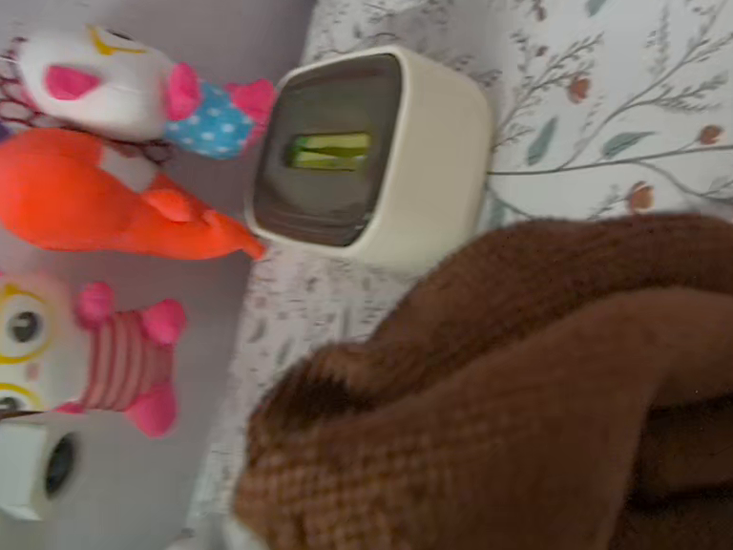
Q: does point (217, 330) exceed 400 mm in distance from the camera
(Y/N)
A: Y.
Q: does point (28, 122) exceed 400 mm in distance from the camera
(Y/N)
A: Y.
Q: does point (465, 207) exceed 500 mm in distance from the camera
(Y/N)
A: N.
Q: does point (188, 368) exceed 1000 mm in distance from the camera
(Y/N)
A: N.
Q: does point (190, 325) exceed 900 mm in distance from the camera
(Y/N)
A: N.
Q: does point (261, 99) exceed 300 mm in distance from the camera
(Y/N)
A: Y.
